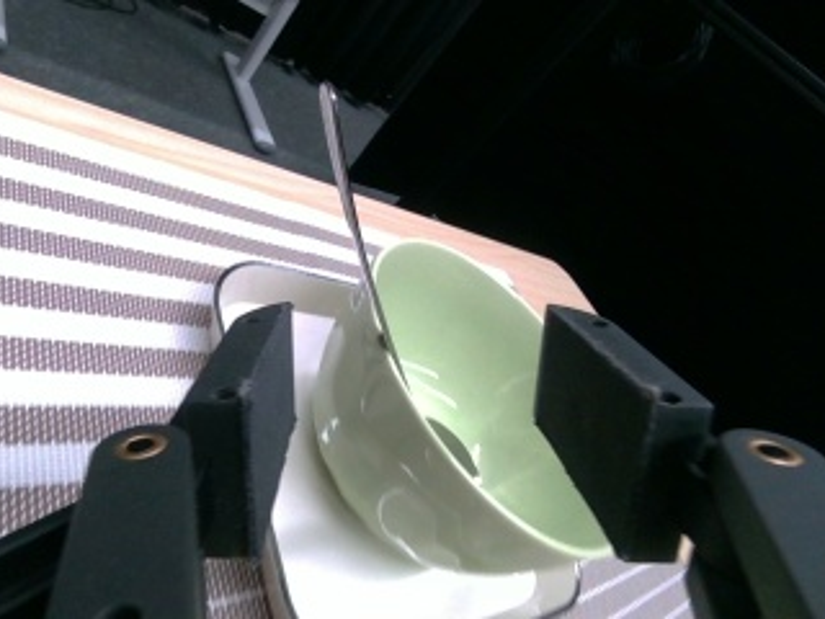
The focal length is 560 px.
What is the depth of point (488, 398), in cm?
25.0
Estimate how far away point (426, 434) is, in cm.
14.4
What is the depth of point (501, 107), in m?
1.48
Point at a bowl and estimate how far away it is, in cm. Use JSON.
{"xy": [455, 483], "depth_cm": 14.4}
